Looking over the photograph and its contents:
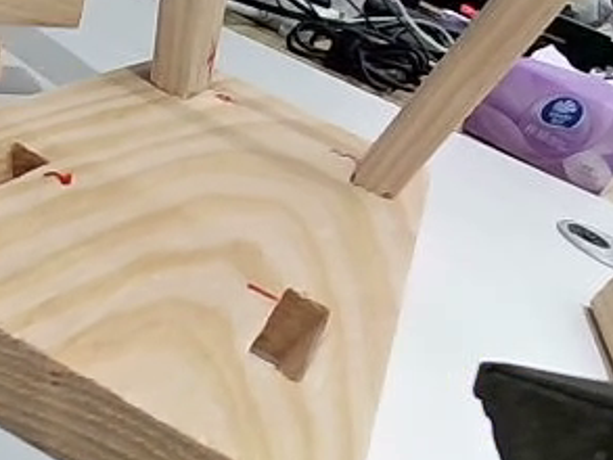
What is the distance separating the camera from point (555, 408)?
0.082 meters

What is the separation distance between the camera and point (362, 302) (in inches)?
7.24

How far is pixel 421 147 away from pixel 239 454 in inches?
6.75

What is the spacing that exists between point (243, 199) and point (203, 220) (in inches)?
1.02

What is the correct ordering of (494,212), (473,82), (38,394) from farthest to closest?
(494,212) → (473,82) → (38,394)

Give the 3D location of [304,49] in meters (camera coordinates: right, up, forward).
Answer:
(-0.006, 0.161, 0.625)

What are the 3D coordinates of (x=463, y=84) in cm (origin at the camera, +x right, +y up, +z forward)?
(5.3, 4.9, 25.1)

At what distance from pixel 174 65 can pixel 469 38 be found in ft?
0.357

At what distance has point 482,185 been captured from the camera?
0.435 metres

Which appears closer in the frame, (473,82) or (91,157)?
(91,157)

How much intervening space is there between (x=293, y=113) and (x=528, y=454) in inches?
9.65

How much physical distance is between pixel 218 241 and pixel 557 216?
1.041ft

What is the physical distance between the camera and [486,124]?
59.8 centimetres

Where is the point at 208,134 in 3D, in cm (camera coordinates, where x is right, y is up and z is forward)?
(-3.7, 3.6, 24.5)

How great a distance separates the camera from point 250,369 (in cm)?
13.5

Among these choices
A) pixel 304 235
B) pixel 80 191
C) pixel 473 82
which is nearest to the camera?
pixel 80 191

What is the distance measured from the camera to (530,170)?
0.523m

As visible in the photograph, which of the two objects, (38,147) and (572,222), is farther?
(572,222)

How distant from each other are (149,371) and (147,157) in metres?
0.102

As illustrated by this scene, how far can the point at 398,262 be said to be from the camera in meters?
0.217

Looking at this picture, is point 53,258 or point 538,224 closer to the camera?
point 53,258

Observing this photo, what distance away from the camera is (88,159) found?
0.188 meters

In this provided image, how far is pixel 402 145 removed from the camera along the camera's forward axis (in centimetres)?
26.0
